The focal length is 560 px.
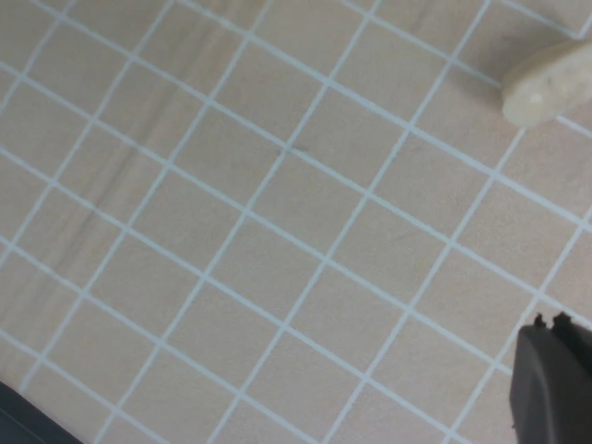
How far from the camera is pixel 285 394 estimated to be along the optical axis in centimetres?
27.3

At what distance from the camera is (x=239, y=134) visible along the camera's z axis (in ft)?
0.945

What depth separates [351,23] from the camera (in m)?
0.287

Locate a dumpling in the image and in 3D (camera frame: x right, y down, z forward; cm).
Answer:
(562, 79), at (12.1, -6.5, 25.0)

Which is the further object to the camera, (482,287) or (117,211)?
(117,211)

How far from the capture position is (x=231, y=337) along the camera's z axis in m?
0.279

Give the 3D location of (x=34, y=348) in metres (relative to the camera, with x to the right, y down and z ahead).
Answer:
(-0.132, 0.064, 0.292)

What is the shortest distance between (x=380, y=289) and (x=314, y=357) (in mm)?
47

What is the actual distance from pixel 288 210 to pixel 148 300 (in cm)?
8.4

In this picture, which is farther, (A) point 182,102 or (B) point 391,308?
(A) point 182,102

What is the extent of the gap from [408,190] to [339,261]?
0.049m

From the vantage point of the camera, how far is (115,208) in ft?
0.961

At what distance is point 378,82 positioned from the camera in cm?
28.2

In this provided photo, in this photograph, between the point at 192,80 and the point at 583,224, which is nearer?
the point at 583,224

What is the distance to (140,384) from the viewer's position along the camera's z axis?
0.929 feet

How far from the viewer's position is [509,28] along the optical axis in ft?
0.907

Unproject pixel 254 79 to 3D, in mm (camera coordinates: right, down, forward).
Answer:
(-21, -73, 290)

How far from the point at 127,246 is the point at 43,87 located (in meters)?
0.097
